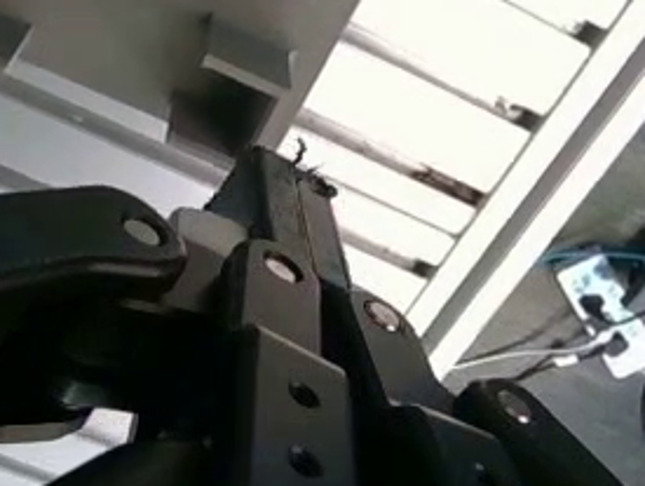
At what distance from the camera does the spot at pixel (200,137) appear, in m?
The depth is 0.338 m.
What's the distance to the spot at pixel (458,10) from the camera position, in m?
I'd say 0.361 m.
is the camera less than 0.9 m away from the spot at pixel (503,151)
Yes.
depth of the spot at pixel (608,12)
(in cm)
Estimated at 36.5 cm.
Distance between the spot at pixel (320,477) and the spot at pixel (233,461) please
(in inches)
About 0.3 in, straight-line.
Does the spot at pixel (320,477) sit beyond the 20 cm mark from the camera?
No.
